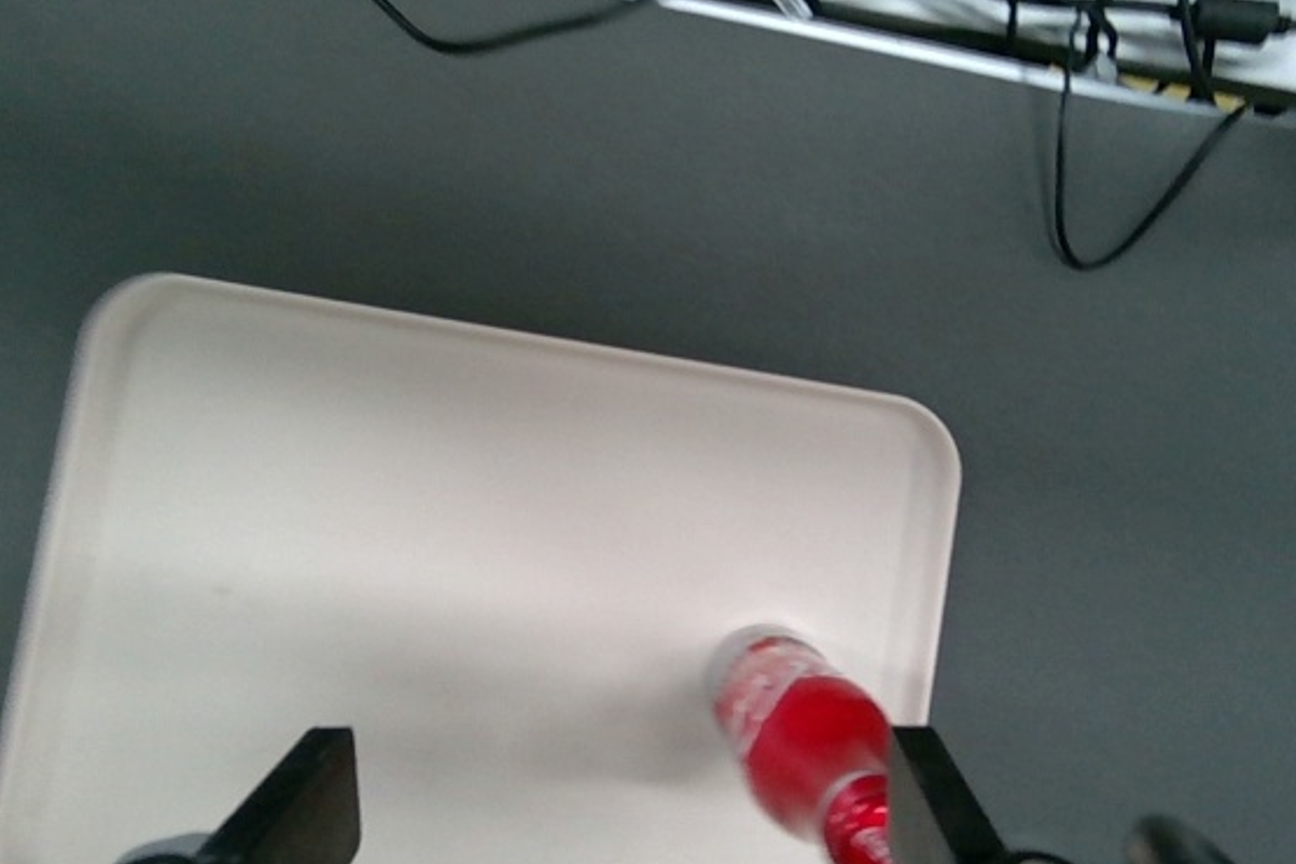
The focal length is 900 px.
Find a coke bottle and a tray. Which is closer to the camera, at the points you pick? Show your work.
Coke bottle: pixel (795, 741), depth ≈ 26.9 cm
Tray: pixel (381, 570), depth ≈ 38.2 cm
Depths: 26.9 < 38.2
Closer to the camera: coke bottle
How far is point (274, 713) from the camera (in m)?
0.375
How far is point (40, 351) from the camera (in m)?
0.375
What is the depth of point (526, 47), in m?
0.400
